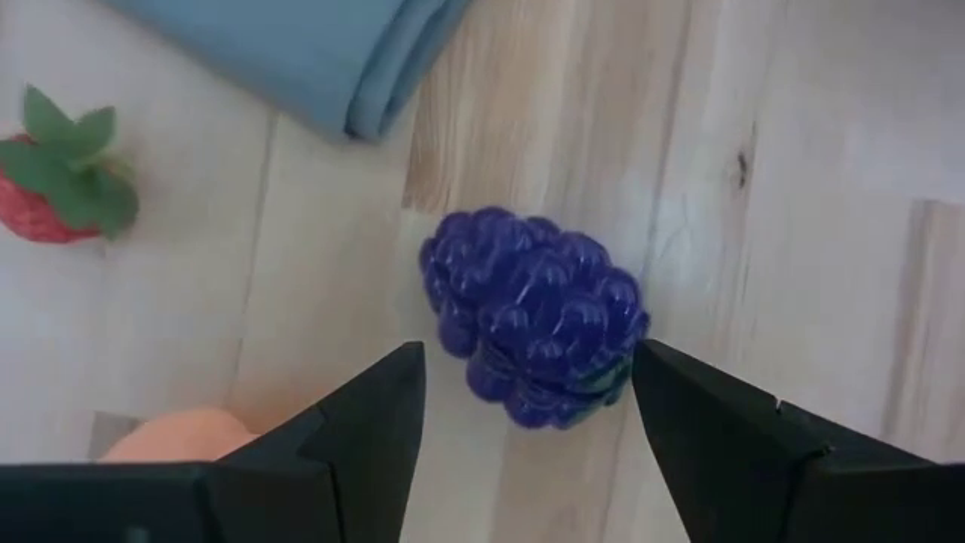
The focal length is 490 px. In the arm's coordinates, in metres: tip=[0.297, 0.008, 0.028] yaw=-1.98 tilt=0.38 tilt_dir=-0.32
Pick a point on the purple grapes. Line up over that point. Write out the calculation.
Purple grapes: pixel (536, 319)
Going straight down, the gripper lands at: (531, 357)
Gap right in the picture: about 0.000 m
Gap up in the picture: about 0.009 m
Picture right, in the arm's axes = (cos(yaw), sin(yaw)) = (cos(-1.98), sin(-1.98)) = (-0.398, -0.917)
Picture up, in the arm's axes = (-sin(yaw), cos(yaw)) = (0.917, -0.398)
Move = gap right * picture right + gap up * picture up = 0.000 * (-0.398, -0.917) + 0.009 * (0.917, -0.398) = (0.008, -0.004) m
New position = tip + move = (0.297, 0.008) + (0.008, -0.004) = (0.305, 0.004) m
Length of the move = sqrt(0.008^2 + (-0.004)^2) = 0.009 m
Lined up already (within 0.02 m)? 0.009 < 0.02, so yes
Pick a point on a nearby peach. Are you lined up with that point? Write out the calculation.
Nearby peach: pixel (181, 435)
Going straight down, the gripper lands at: (531, 357)
Gap right in the picture: about -0.093 m
Gap up in the picture: about -0.024 m
Picture right, in the arm's axes = (cos(yaw), sin(yaw)) = (cos(-1.98), sin(-1.98)) = (-0.398, -0.917)
Picture up, in the arm's axes = (-sin(yaw), cos(yaw)) = (0.917, -0.398)
Move = gap right * picture right + gap up * picture up = -0.093 * (-0.398, -0.917) + (-0.024) * (0.917, -0.398) = (0.015, 0.095) m
New position = tip + move = (0.297, 0.008) + (0.015, 0.095) = (0.312, 0.103) m
Length of the move = sqrt(0.015^2 + 0.095^2) = 0.096 m
Lined up (within 0.02 m)? 0.096 >= 0.02, so no
